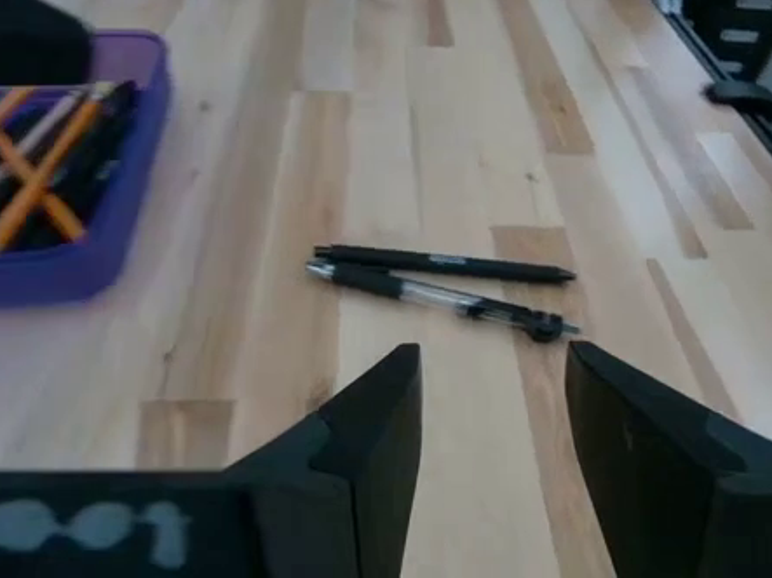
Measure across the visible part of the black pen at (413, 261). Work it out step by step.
Actual size ≈ 14.4 cm
Edges: (314, 252), (574, 277)
Size in the image = √((574 − 314)² + (277 − 252)²) = 261 px
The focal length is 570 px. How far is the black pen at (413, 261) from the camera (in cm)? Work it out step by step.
Depth = focal length × actual size ÷ size in the image = 570 × 14.4 ÷ 261 = 31.4 cm
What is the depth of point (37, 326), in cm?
26.4
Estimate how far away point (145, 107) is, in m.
0.336
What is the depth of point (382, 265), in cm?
31.0
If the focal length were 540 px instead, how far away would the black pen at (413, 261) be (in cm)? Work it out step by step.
Depth = focal length × actual size ÷ size in the image = 540 × 14.4 ÷ 261 = 29.8 cm
